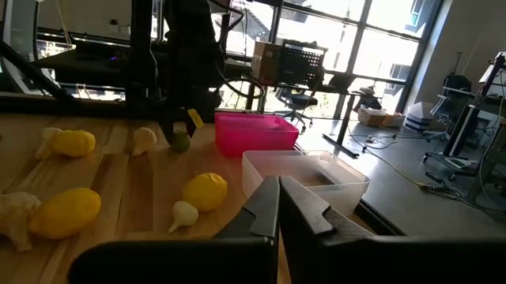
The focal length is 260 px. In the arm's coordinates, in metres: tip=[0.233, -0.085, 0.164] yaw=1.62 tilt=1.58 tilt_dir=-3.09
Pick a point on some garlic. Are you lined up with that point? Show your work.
Garlic: pixel (185, 212)
Where the gripper would land, going straight down: below the image
Gap right in the image ≈ -0.075 m
Gap up in the image ≈ 0.183 m
Image right, in the arm's axes = (cos(yaw), sin(yaw)) = (cos(1.62), sin(1.62)) = (-0.049, 0.999)
Image up, in the arm's axes = (-sin(yaw), cos(yaw)) = (-0.999, -0.049)
Move = gap right × image right + gap up × image up = -0.075 × (-0.049, 0.999) + 0.183 × (-0.999, -0.049) = (-0.179, -0.084) m
Goal = tip + move = (0.233, -0.085) + (-0.179, -0.084) = (0.054, -0.169) m
Distance to move = √((-0.179)² + (-0.084)²) = 0.198 m
Lined up (within 0.02 m)? 0.198 ≥ 0.02, so no
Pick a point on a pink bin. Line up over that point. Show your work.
Pink bin: pixel (248, 132)
Where the gripper would land, going straight down: below the image
Gap right in the image ≈ -0.009 m
Gap up in the image ≈ 0.429 m
Image right, in the arm's axes = (cos(yaw), sin(yaw)) = (cos(1.62), sin(1.62)) = (-0.049, 0.999)
Image up, in the arm's axes = (-sin(yaw), cos(yaw)) = (-0.999, -0.049)
Move = gap right × image right + gap up × image up = -0.009 × (-0.049, 0.999) + 0.429 × (-0.999, -0.049) = (-0.428, -0.030) m
Goal = tip + move = (0.233, -0.085) + (-0.428, -0.030) = (-0.195, -0.115) m
Distance to move = √((-0.428)² + (-0.030)²) = 0.429 m
Already lined up (within 0.02 m)? 0.429 ≥ 0.02, so no
